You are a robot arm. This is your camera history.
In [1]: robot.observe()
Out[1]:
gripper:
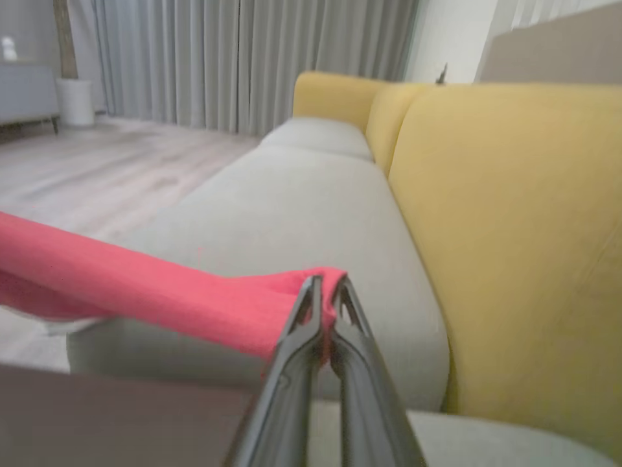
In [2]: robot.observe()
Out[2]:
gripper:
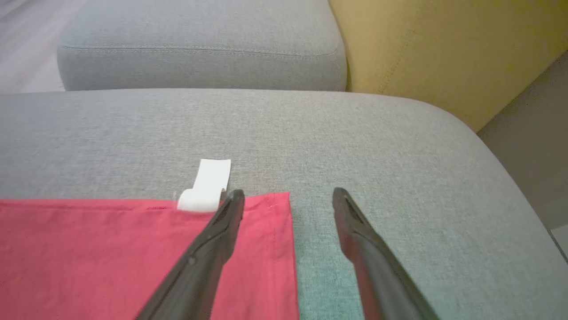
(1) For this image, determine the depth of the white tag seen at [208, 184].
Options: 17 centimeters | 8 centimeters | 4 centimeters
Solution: 17 centimeters
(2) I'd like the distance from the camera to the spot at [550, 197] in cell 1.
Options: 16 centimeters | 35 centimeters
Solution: 35 centimeters
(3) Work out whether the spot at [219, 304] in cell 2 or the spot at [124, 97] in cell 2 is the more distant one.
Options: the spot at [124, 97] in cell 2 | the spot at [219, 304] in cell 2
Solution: the spot at [124, 97] in cell 2
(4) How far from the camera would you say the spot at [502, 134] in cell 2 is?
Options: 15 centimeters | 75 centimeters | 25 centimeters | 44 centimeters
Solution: 44 centimeters
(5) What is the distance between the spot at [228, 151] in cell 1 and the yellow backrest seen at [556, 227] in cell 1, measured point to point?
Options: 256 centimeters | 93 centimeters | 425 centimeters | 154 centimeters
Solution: 256 centimeters
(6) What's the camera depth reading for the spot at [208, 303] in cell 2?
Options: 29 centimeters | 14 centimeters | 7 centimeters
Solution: 7 centimeters
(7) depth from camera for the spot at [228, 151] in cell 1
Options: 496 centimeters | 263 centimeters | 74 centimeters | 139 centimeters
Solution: 263 centimeters
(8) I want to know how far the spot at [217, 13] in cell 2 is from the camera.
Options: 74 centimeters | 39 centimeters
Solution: 39 centimeters
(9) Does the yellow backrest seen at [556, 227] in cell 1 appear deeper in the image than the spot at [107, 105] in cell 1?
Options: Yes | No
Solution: No
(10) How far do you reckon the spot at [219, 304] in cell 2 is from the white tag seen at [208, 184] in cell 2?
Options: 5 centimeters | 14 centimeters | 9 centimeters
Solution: 9 centimeters
